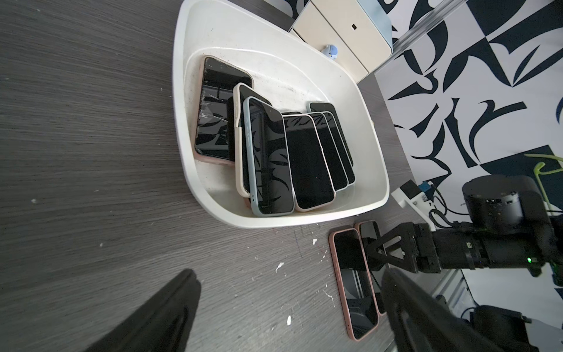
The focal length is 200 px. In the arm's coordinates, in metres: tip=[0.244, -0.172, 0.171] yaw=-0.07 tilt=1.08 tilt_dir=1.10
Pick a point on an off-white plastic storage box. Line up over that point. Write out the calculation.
Off-white plastic storage box: at (296, 76)
Spot straight below the gripper: (199, 281)
Gap right in the picture ≈ 0.117 m
Gap up in the picture ≈ 0.350 m
Picture right, in the arm's axes = (cos(yaw), sin(yaw)) = (cos(-0.07), sin(-0.07)) = (0.998, -0.070)
Picture up, in the arm's axes = (-sin(yaw), cos(yaw)) = (0.070, 0.998)
Move = gap right × picture right + gap up × picture up = 0.117 × (0.998, -0.070) + 0.350 × (0.070, 0.998) = (0.141, 0.341) m
New position = tip + move = (0.244, -0.172) + (0.141, 0.341) = (0.385, 0.169) m
Length of the move = √(0.141² + 0.341²) = 0.369 m
Lined up before moving (within 0.02 m)? 0.369 ≥ 0.02, so no
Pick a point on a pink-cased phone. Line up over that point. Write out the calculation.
Pink-cased phone: at (331, 236)
Spot straight below the gripper: (199, 281)
Gap right in the picture ≈ 0.200 m
Gap up in the picture ≈ 0.061 m
Picture right, in the arm's axes = (cos(yaw), sin(yaw)) = (cos(-0.07), sin(-0.07)) = (0.998, -0.070)
Picture up, in the arm's axes = (-sin(yaw), cos(yaw)) = (0.070, 0.998)
Move = gap right × picture right + gap up × picture up = 0.200 × (0.998, -0.070) + 0.061 × (0.070, 0.998) = (0.204, 0.047) m
New position = tip + move = (0.244, -0.172) + (0.204, 0.047) = (0.448, -0.125) m
Length of the move = √(0.204² + 0.047²) = 0.209 m
Lined up before moving (within 0.02 m)? 0.209 ≥ 0.02, so no
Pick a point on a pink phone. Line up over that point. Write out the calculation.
Pink phone: at (362, 314)
Spot straight below the gripper: (199, 281)
Gap right in the picture ≈ 0.260 m
Gap up in the picture ≈ -0.047 m
Picture right, in the arm's axes = (cos(yaw), sin(yaw)) = (cos(-0.07), sin(-0.07)) = (0.998, -0.070)
Picture up, in the arm's axes = (-sin(yaw), cos(yaw)) = (0.070, 0.998)
Move = gap right × picture right + gap up × picture up = 0.260 × (0.998, -0.070) + (-0.047) × (0.070, 0.998) = (0.256, -0.065) m
New position = tip + move = (0.244, -0.172) + (0.256, -0.065) = (0.500, -0.237) m
Length of the move = √(0.256² + (-0.065)²) = 0.264 m
Lined up before moving (within 0.02 m)? 0.264 ≥ 0.02, so no
